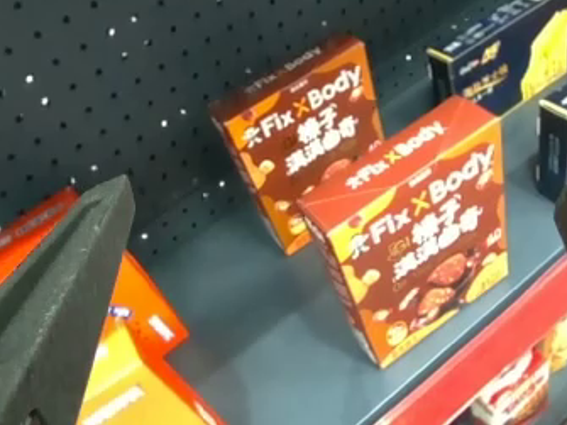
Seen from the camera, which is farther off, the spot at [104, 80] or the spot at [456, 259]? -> The more distant is the spot at [104, 80].
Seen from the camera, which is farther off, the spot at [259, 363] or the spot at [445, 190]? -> The more distant is the spot at [259, 363].
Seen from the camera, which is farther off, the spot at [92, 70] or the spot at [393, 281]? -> The more distant is the spot at [92, 70].
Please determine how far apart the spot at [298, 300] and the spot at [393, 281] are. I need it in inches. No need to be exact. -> Approximately 6 inches.
